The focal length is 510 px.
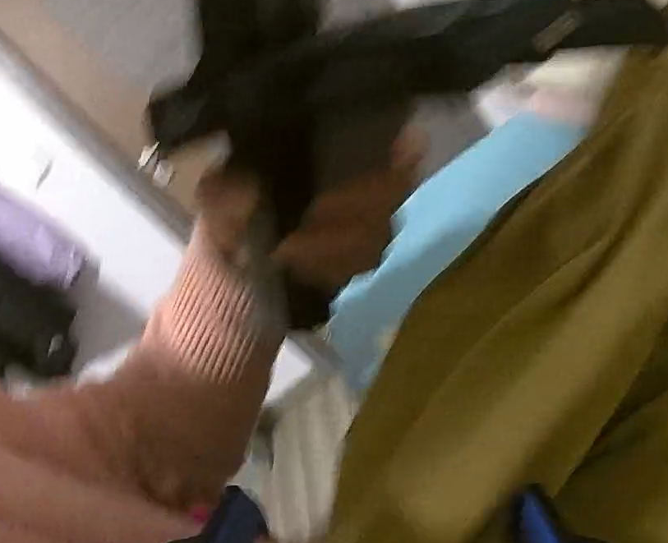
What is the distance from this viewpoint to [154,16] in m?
1.249

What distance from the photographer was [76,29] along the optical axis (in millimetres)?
1195

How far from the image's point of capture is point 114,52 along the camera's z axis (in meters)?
1.261

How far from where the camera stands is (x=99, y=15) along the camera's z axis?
3.933 feet

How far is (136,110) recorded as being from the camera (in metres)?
1.317
